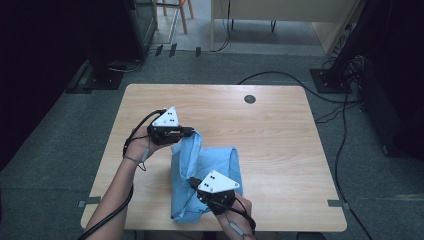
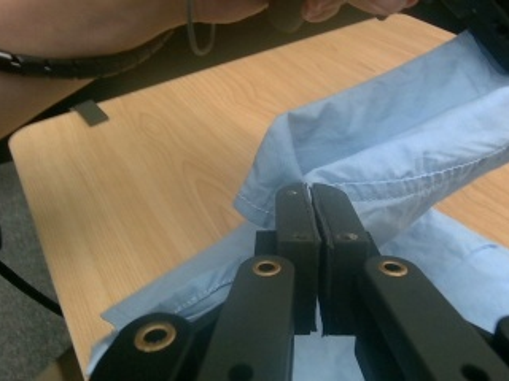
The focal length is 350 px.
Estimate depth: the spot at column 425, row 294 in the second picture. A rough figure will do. 6 cm
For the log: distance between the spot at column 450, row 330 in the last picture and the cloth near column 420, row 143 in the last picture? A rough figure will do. 8 cm
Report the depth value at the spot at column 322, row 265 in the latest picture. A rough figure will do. 8 cm
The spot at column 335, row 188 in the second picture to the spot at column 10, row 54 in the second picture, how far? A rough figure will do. 15 cm
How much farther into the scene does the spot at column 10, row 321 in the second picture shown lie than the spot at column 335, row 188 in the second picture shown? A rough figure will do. 79 cm
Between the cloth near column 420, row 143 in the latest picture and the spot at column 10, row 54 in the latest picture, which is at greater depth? the spot at column 10, row 54 in the latest picture
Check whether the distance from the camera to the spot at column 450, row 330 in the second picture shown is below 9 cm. yes
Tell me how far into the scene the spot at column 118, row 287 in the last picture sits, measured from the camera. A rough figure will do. 24 cm
